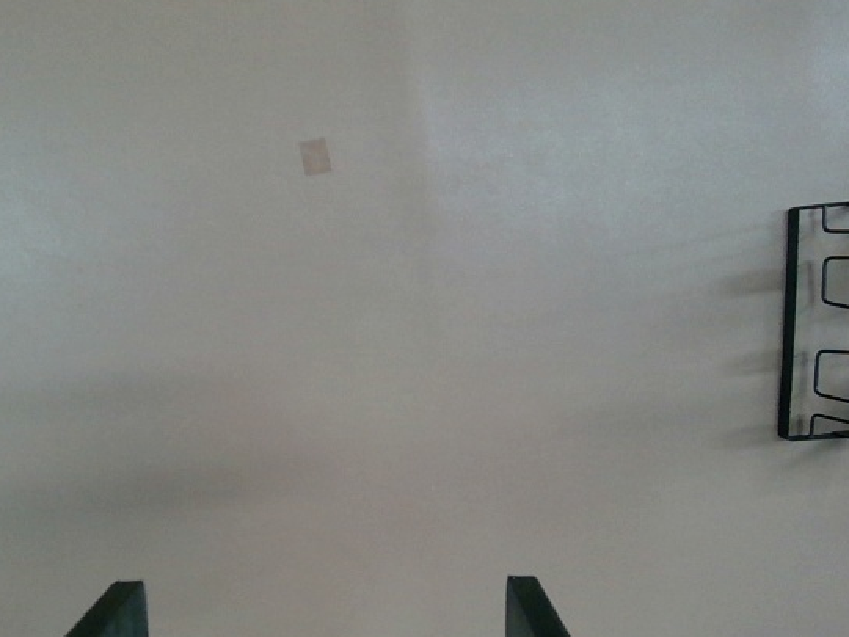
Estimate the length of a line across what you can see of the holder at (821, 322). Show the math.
Actual size ≈ 22.9 cm
Opposite edges: (820, 204), (820, 438)
Size in the image = 438 − 204 = 234 px
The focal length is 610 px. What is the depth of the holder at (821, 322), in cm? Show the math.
Distance = focal length × actual size ÷ size in the image = 610 × 22.9 ÷ 234 = 59.7 cm
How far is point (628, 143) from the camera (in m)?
0.551
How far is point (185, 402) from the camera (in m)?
0.575
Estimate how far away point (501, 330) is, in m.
0.575
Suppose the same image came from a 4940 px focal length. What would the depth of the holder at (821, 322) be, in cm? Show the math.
Distance = focal length × actual size ÷ size in the image = 4940 × 22.9 ÷ 234 = 483.4 cm
